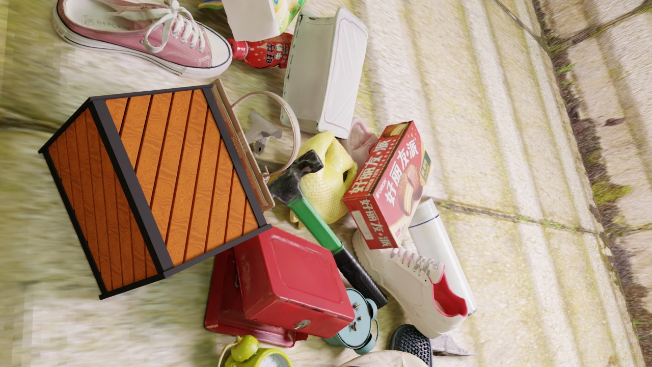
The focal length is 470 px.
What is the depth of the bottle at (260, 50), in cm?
76.1
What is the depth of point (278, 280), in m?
0.548
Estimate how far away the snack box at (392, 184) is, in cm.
82.3
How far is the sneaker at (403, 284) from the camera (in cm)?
81.3
